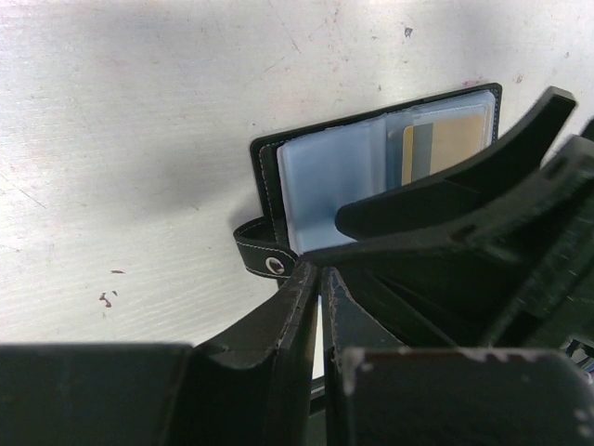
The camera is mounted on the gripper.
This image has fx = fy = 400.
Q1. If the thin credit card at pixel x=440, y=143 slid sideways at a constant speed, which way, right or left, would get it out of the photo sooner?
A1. Right

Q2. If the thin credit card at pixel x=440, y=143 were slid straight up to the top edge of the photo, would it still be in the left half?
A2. No

